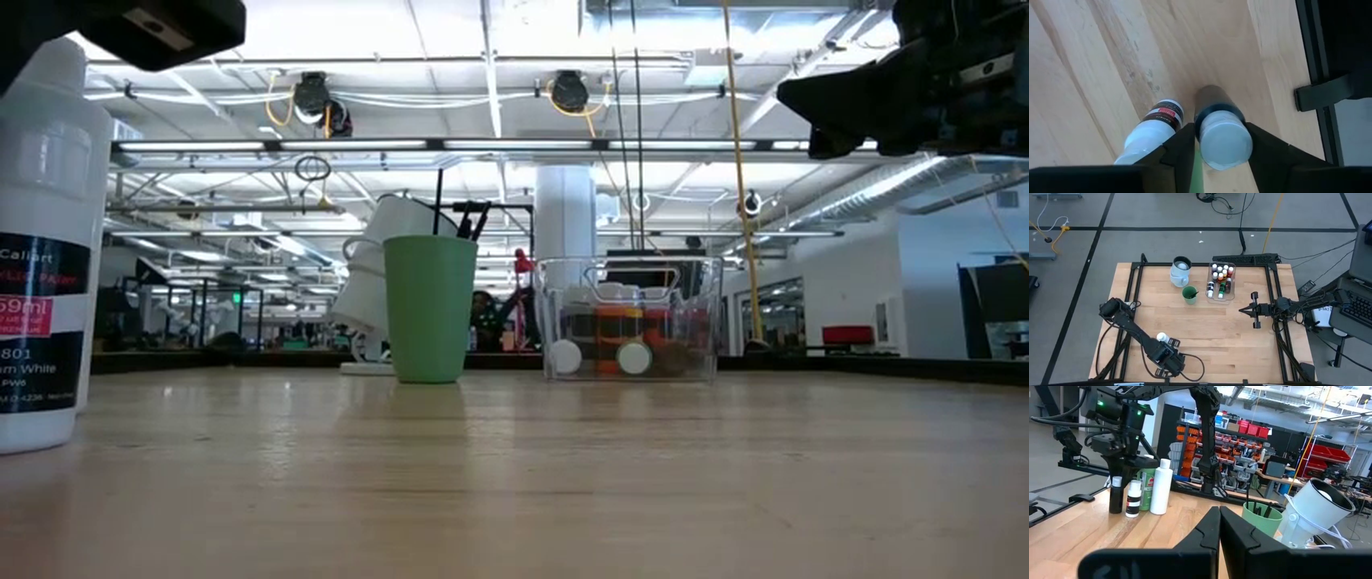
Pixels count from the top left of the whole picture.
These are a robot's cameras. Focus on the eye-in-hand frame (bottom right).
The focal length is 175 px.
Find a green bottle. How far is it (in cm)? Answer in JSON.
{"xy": [1148, 488], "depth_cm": 48.9}
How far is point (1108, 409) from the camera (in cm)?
35.9
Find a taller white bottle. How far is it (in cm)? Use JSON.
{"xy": [1161, 485], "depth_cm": 49.1}
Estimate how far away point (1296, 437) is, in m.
4.32
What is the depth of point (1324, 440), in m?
4.24
